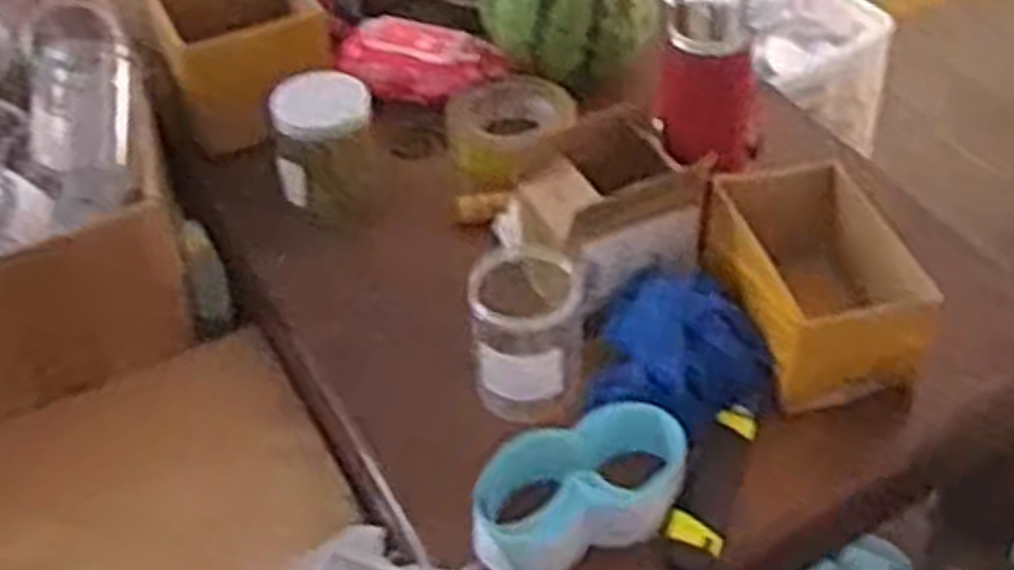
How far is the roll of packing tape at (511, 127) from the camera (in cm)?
123.3
